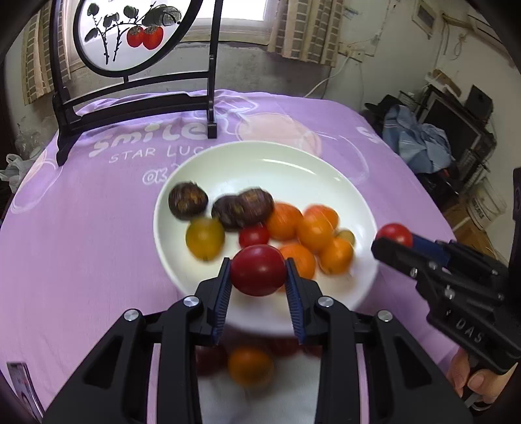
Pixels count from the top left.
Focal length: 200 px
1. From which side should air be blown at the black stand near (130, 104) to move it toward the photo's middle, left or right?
Left.
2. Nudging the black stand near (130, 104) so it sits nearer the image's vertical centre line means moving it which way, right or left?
Right.
